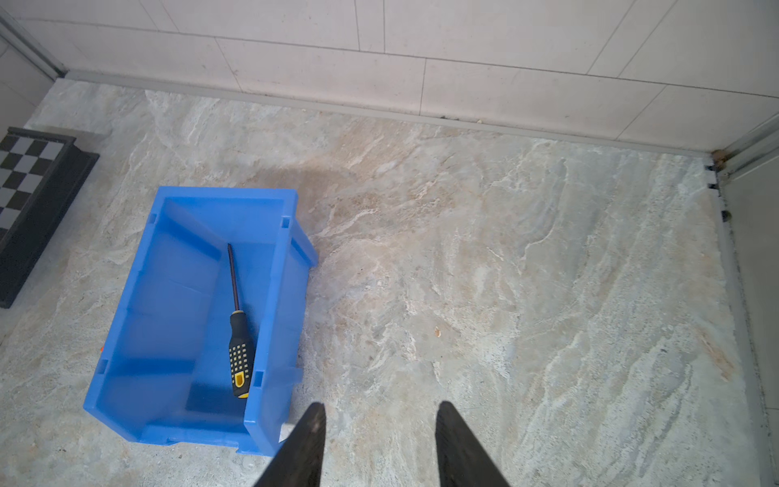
**Question:** What's the remaining forward stroke to the screwdriver? Give it in cm.
**Answer:** 17.4

**Question:** What's the remaining forward stroke to the bin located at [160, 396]? Give it in cm.
**Answer:** 13.1

**Question:** Which way to the bin from the tool tip, left or right?
**Answer:** left

**Question:** Left or right: where is the screwdriver relative to the jaws?
**Answer:** left

